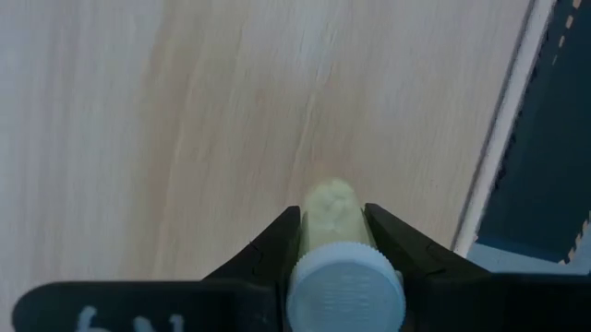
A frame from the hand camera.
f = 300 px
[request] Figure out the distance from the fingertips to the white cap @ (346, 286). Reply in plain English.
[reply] It's 0.050 m.
